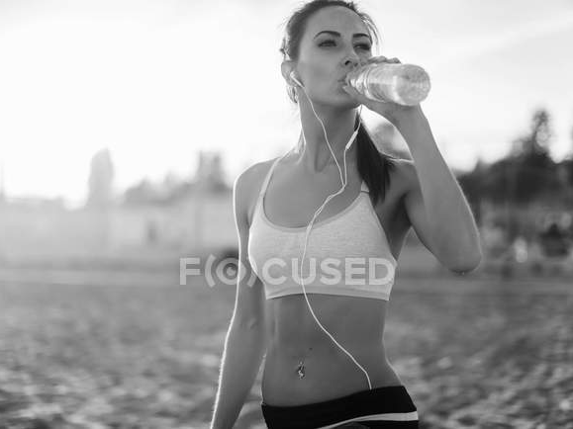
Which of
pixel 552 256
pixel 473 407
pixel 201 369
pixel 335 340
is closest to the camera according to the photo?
pixel 335 340

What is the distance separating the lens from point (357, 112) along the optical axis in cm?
188

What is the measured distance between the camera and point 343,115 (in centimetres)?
179

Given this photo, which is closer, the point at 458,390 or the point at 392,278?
the point at 392,278

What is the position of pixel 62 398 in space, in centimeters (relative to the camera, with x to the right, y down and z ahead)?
(-149, 123, 430)

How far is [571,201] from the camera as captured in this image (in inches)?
804

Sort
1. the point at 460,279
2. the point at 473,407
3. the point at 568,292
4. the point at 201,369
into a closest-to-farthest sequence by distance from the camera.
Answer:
the point at 473,407 < the point at 201,369 < the point at 568,292 < the point at 460,279

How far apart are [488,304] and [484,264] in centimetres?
718

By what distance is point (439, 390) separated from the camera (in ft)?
16.3

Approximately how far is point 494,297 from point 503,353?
5.71m

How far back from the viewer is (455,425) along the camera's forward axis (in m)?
3.98

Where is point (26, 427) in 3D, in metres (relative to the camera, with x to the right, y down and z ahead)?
(-1.23, 1.01, 3.07)

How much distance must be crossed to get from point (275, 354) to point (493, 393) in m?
3.56

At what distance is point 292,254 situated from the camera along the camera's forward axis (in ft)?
5.59

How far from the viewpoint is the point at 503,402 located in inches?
179

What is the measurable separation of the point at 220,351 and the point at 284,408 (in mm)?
5288

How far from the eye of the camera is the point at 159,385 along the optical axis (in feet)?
17.0

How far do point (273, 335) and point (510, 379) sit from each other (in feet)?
13.4

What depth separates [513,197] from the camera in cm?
2163

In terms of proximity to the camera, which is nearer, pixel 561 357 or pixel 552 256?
pixel 561 357

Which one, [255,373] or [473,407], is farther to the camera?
[473,407]

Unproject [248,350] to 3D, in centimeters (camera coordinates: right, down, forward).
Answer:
(-11, 40, 192)

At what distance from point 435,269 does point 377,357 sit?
16.4m
